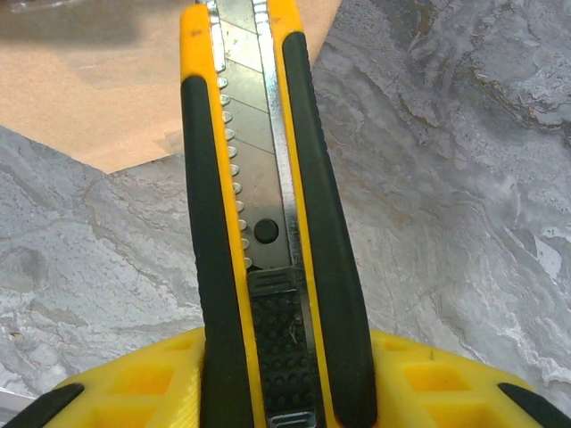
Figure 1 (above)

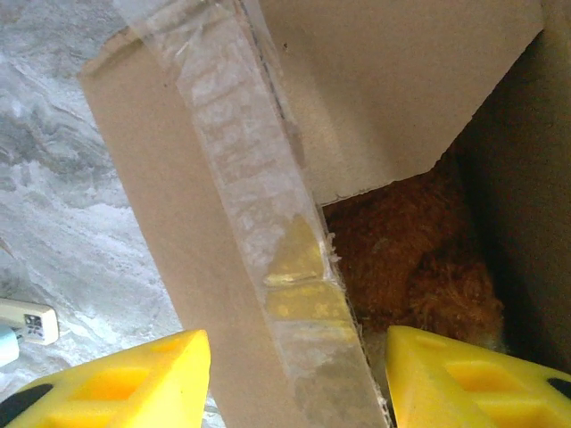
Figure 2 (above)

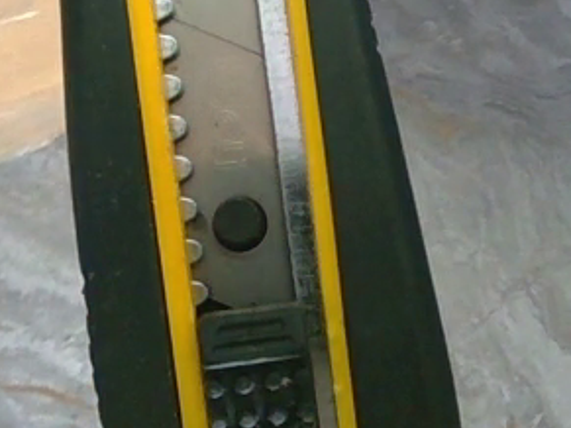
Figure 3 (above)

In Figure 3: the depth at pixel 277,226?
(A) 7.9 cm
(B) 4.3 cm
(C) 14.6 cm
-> A
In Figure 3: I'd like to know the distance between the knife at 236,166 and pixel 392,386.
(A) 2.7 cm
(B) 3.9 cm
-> A
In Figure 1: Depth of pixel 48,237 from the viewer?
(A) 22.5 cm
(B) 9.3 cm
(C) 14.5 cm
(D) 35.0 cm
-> A
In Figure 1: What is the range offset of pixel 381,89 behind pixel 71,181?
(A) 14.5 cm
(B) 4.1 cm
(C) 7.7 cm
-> B
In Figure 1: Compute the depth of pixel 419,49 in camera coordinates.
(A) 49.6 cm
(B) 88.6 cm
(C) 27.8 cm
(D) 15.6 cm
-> C
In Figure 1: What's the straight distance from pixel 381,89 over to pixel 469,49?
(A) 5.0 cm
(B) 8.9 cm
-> B
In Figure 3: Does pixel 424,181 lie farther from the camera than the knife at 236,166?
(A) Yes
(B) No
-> A
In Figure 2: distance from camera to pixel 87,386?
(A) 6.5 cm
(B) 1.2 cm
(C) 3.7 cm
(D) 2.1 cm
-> A
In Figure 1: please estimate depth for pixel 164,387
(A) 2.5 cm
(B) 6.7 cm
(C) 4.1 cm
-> B
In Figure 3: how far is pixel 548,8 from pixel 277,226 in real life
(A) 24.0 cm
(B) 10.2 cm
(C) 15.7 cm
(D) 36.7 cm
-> A
